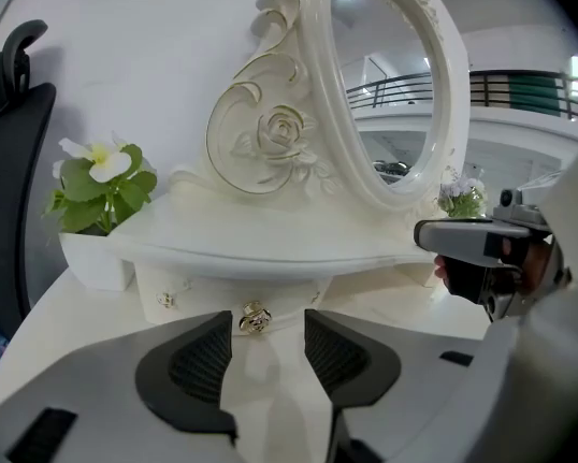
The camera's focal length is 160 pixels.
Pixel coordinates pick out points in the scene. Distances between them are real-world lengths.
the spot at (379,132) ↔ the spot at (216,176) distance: 4010mm
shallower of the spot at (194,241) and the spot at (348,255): the spot at (194,241)
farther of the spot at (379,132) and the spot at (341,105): the spot at (379,132)
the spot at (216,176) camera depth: 169mm
